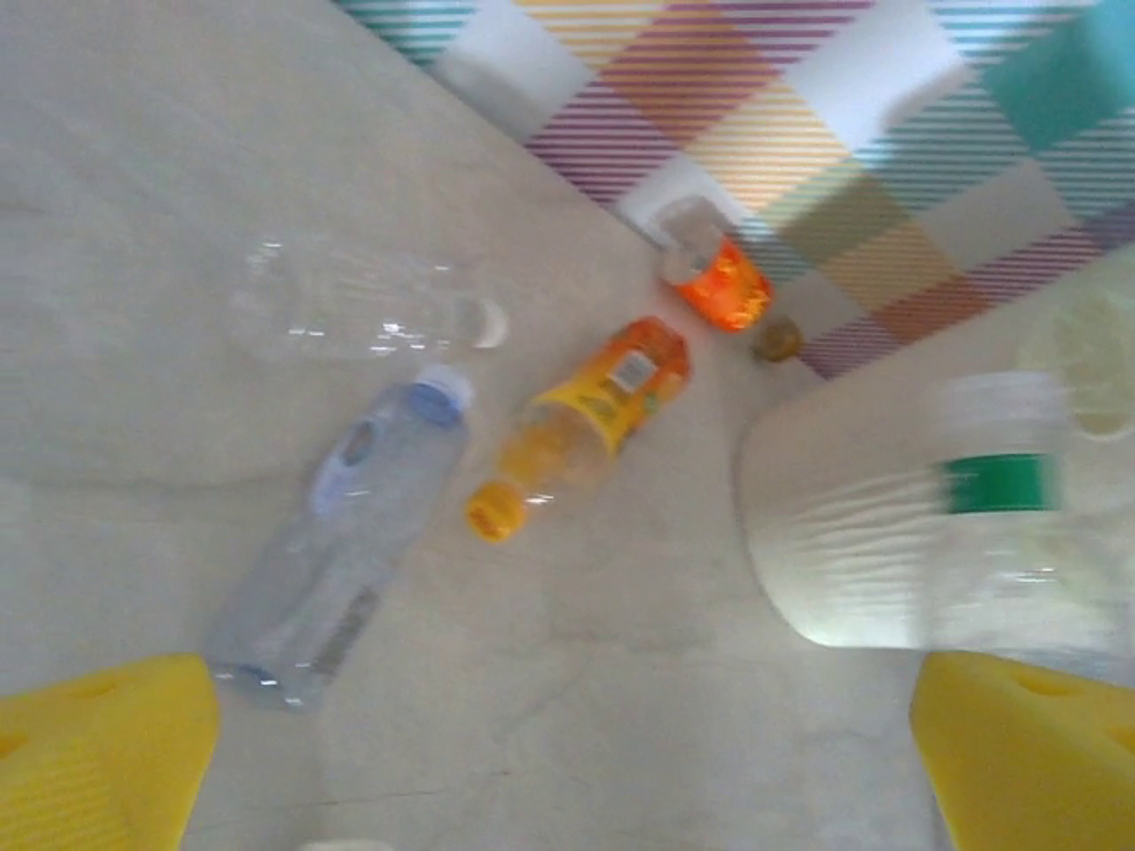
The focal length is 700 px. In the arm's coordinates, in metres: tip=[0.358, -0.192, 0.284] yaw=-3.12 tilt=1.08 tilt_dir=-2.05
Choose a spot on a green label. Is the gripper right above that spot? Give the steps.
Green label: at (990, 483)
Going straight down, the gripper lands at: (118, 726)
Error right in the picture ~ 0.378 m
Error up in the picture ~ 0.130 m
Picture right, in the arm's axes = (cos(yaw), sin(yaw)) = (cos(-3.12), sin(-3.12)) = (-1.000, -0.022)
Picture up, in the arm's axes = (-sin(yaw), cos(yaw)) = (0.022, -1.000)
Move = error right * picture right + error up * picture up = 0.378 * (-1.000, -0.022) + 0.130 * (0.022, -1.000) = (-0.375, -0.138) m
Goal = tip + move = (0.358, -0.192) + (-0.375, -0.138) = (-0.017, -0.330) m
Length of the move = sqrt((-0.375)**2 + (-0.138)**2) = 0.400 m
Lined up (within 0.02 m)? 0.400 >= 0.02, so no
